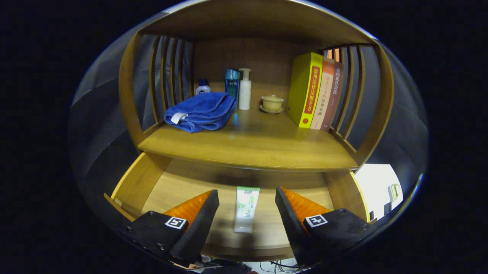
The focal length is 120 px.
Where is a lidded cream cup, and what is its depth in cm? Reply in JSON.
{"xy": [272, 104], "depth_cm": 44.2}
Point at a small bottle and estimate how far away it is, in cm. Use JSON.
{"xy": [203, 88], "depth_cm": 45.4}
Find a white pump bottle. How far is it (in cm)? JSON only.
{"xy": [245, 89], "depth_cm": 45.0}
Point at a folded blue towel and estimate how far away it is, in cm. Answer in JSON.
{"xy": [202, 111], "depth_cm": 29.8}
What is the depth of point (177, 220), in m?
0.062
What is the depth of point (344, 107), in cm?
28.5
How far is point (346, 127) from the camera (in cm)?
28.1
